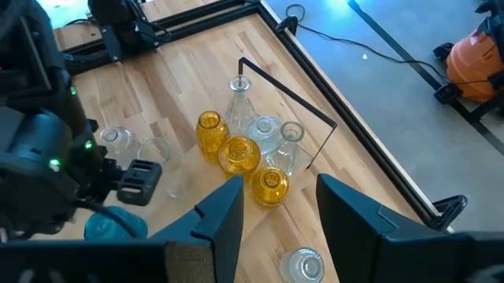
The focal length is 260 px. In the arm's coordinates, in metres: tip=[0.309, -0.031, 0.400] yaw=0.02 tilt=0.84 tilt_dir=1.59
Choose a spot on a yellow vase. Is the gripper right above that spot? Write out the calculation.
Yellow vase: at (213, 130)
Where the gripper would land: (262, 254)
Offset right in the picture: about -0.084 m
Offset up in the picture: about 0.176 m
Picture right, in the arm's axes = (cos(yaw), sin(yaw)) = (cos(0.02), sin(0.02)) = (1.000, 0.020)
Picture up, in the arm's axes = (-sin(yaw), cos(yaw)) = (-0.020, 1.000)
Move = offset right * picture right + offset up * picture up = -0.084 * (1.000, 0.020) + 0.176 * (-0.020, 1.000) = (-0.088, 0.174) m
Goal = tip + move = (0.309, -0.031) + (-0.088, 0.174) = (0.221, 0.143) m
Distance to move = sqrt((-0.088)^2 + 0.174^2) = 0.195 m
Lined up (within 0.02 m)? 0.195 >= 0.02, so no
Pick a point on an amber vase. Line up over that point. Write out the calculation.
Amber vase: at (239, 150)
Where the gripper would land: (262, 254)
Offset right in the picture: about -0.040 m
Offset up in the picture: about 0.145 m
Picture right, in the arm's axes = (cos(yaw), sin(yaw)) = (cos(0.02), sin(0.02)) = (1.000, 0.020)
Picture up, in the arm's axes = (-sin(yaw), cos(yaw)) = (-0.020, 1.000)
Move = offset right * picture right + offset up * picture up = -0.040 * (1.000, 0.020) + 0.145 * (-0.020, 1.000) = (-0.043, 0.144) m
Goal = tip + move = (0.309, -0.031) + (-0.043, 0.144) = (0.266, 0.113) m
Distance to move = sqrt((-0.043)^2 + 0.144^2) = 0.150 m
Already lined up (within 0.02 m)? 0.150 >= 0.02, so no
